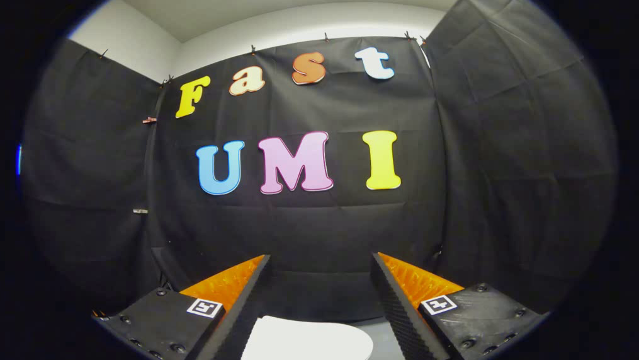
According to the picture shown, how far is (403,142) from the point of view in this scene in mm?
889

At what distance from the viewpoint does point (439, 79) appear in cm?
84.8

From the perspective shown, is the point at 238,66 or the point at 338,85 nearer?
the point at 338,85

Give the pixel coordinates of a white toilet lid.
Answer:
(306, 347)

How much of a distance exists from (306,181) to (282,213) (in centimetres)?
19.6

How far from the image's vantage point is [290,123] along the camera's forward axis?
0.963 m

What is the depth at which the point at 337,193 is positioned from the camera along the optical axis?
0.895 m

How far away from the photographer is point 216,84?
1072 mm

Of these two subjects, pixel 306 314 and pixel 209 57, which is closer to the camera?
pixel 306 314

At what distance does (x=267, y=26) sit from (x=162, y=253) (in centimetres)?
254.9

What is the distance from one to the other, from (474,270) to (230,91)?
1.662m

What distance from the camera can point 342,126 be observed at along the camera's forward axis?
3.050 feet

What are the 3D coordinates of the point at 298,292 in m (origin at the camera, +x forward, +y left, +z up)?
(0.880, 0.108, -0.644)

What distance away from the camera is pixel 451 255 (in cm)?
78.3

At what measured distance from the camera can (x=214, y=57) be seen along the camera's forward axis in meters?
1.575

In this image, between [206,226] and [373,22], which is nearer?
[206,226]

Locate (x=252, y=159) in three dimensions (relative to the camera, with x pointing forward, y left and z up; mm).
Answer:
(960, 324, 110)

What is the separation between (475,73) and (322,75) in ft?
2.635
